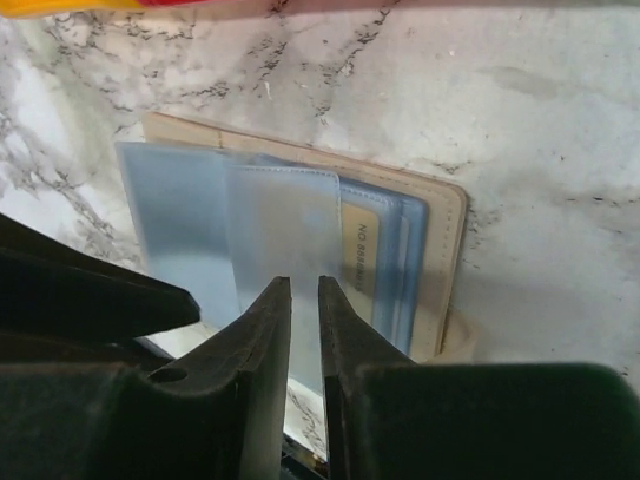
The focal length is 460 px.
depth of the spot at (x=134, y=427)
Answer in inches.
1.5 inches

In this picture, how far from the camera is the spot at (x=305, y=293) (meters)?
0.182 meters

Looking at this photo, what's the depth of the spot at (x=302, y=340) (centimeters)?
19.5 centimeters

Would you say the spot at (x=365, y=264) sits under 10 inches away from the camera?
yes

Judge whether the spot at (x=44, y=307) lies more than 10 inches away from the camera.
no

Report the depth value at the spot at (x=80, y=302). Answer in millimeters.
156 millimeters

